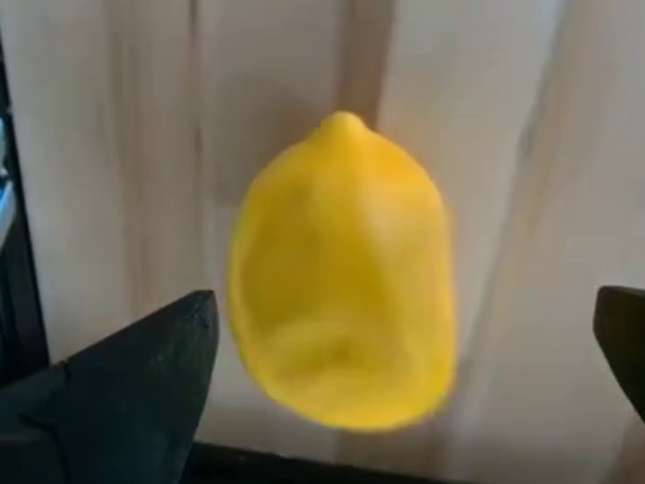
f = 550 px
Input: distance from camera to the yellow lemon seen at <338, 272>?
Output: ~4.4 inches
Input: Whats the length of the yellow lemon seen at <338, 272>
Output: ~2.7 inches
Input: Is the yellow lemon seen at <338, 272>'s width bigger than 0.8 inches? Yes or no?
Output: yes
